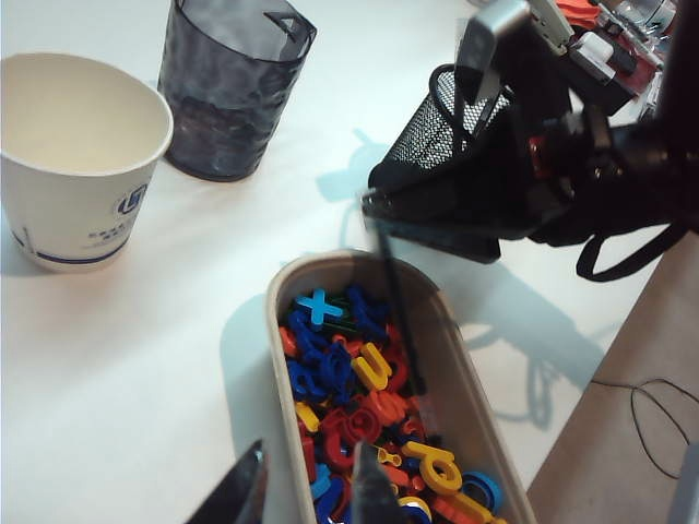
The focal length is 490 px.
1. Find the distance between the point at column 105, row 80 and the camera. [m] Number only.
0.227
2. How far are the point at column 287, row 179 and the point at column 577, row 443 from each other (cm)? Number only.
139.1
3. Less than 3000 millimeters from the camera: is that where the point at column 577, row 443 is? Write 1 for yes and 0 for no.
1
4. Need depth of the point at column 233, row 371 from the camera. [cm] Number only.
26.2
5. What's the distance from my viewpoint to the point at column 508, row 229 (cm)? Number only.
23.3
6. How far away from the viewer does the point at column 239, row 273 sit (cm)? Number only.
29.7
